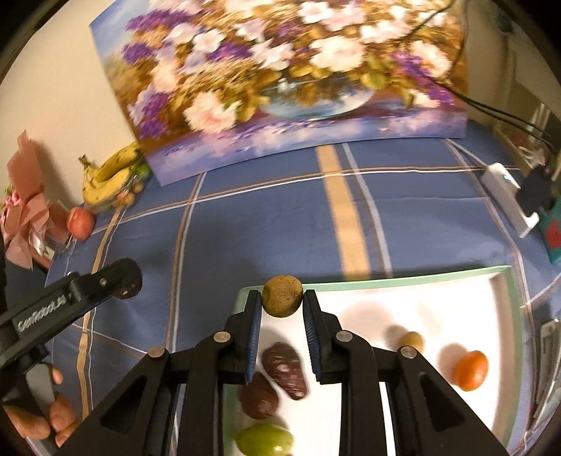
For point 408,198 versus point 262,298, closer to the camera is point 262,298.
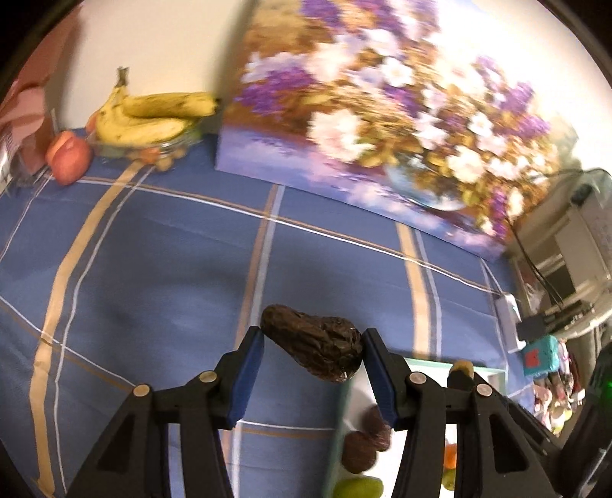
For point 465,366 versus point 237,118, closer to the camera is point 465,366.
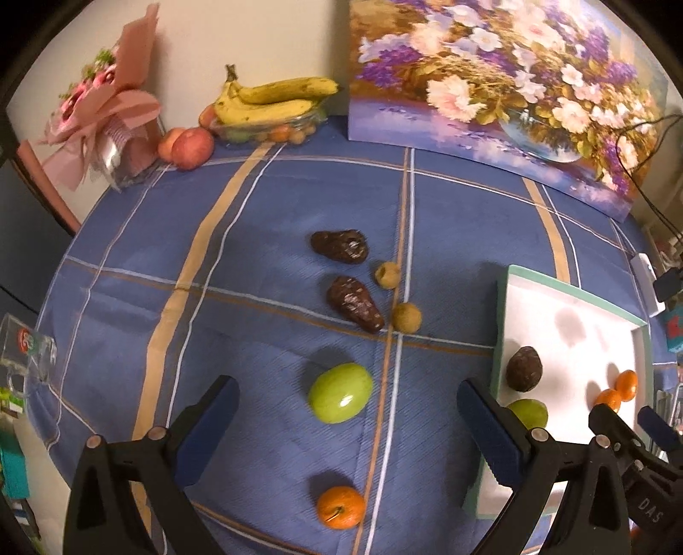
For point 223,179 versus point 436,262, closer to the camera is point 436,262.
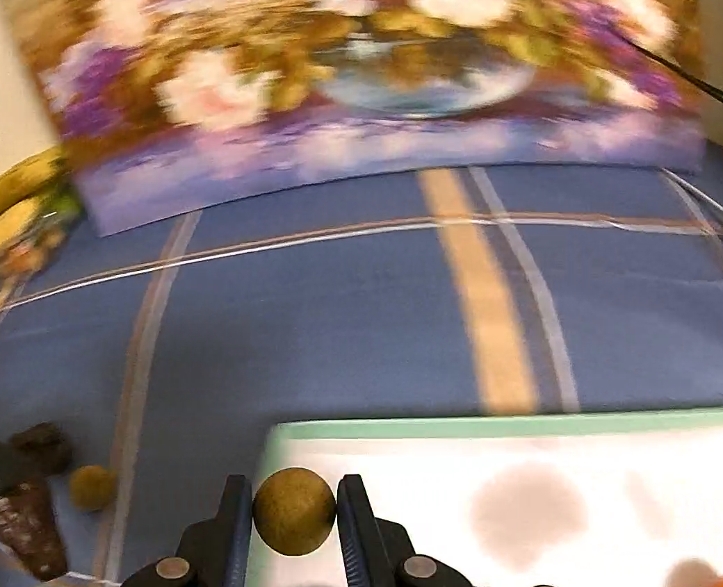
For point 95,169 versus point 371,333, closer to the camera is point 371,333.
